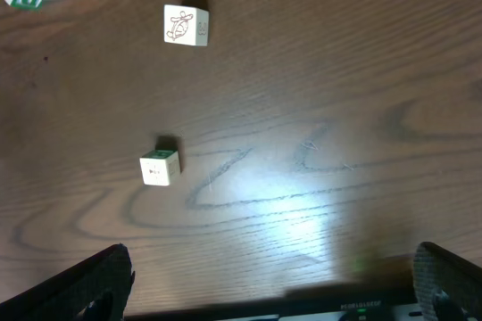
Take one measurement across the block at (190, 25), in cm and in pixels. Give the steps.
Actual size ≈ 3.8 cm
Edges: (164, 23), (208, 27)
Size in the image = sqrt((208 - 164)^2 + (27 - 23)^2) = 44 px
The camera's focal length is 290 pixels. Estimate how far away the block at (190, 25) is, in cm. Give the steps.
Depth = focal length * actual size / size in the image = 290 * 3.8 / 44 = 25.0 cm
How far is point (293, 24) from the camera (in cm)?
25.6
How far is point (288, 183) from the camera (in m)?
0.311
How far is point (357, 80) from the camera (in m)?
0.262
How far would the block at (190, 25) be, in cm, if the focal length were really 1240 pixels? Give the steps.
Depth = focal length * actual size / size in the image = 1240 * 3.8 / 44 = 107.1 cm
